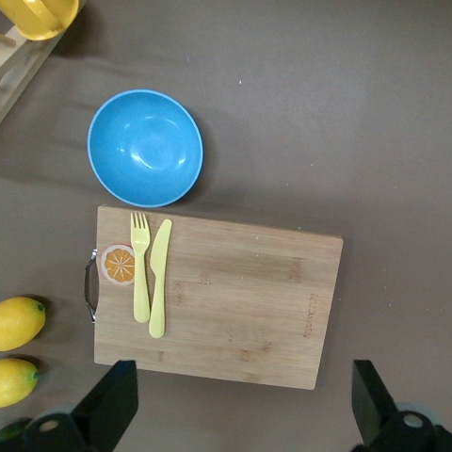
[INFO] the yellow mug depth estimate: 14 inches
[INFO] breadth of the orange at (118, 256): 2 inches
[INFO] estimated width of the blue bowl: 5 inches
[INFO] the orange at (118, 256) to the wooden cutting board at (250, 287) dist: 7 inches
